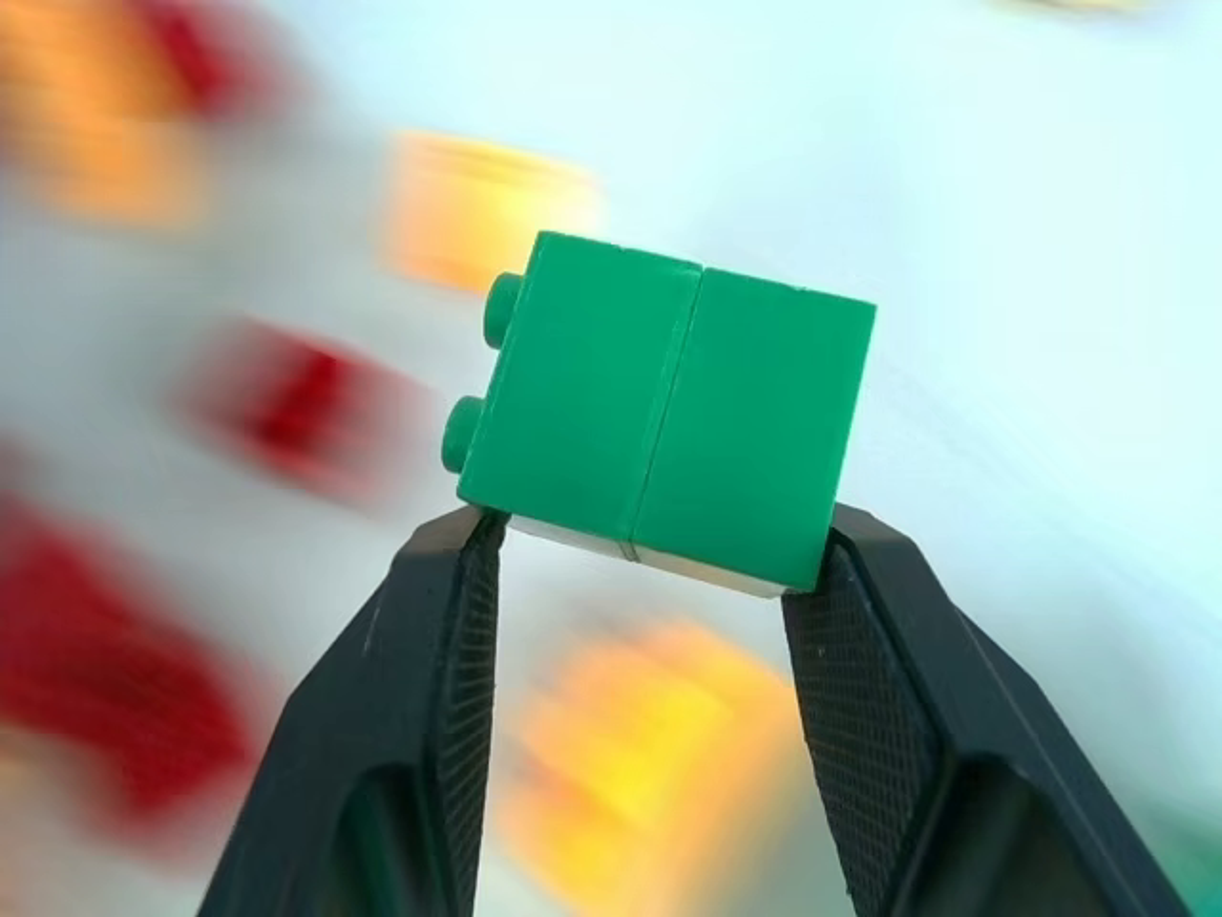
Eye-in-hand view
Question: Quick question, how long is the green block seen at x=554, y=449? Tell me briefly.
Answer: 0.034 metres end to end.

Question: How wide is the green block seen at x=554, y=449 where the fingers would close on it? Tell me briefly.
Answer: Best guess: 0.020 metres.

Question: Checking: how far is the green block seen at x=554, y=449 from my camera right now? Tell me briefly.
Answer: Depth: 0.086 metres.

